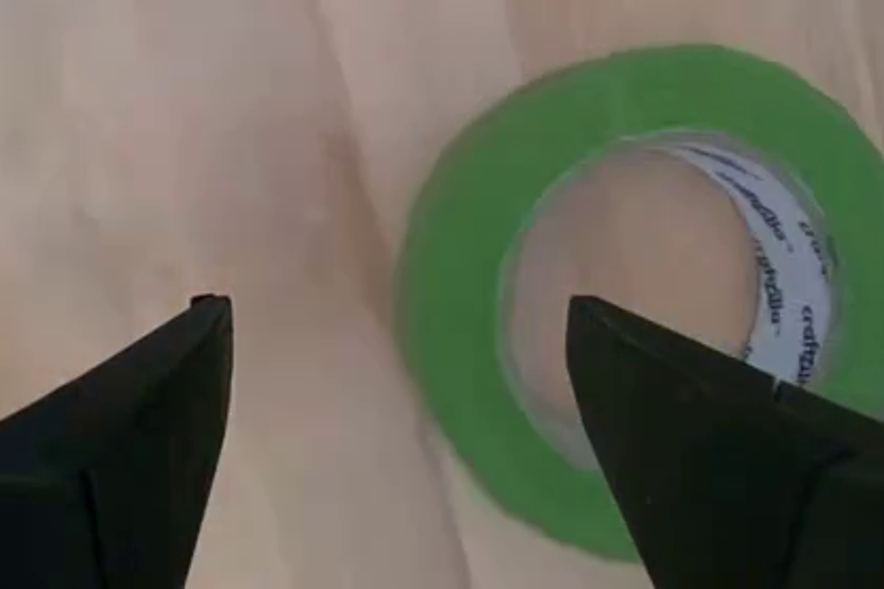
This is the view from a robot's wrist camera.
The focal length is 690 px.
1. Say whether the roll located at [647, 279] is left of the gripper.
No
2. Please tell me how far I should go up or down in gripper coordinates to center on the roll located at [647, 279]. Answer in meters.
Down by 0.023 meters
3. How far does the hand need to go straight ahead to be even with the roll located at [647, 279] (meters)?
0.069 meters
